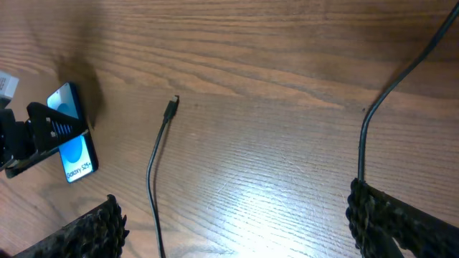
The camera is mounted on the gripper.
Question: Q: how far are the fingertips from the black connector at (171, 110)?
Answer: 220 millimetres

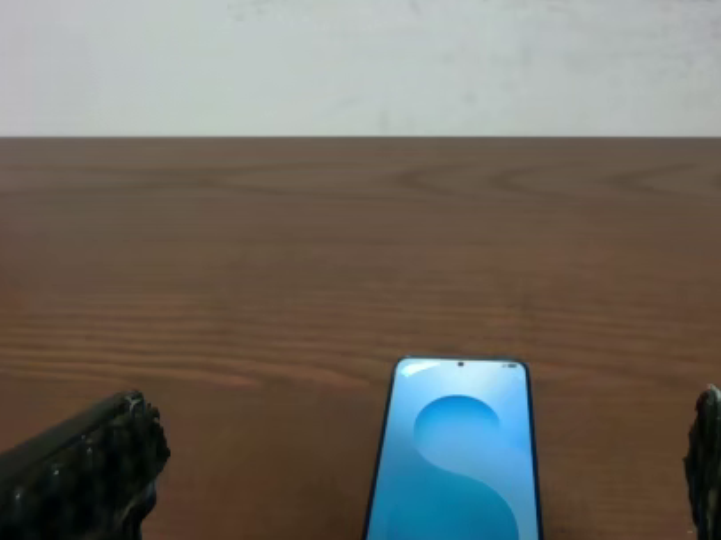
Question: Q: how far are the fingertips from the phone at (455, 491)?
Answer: 180 millimetres

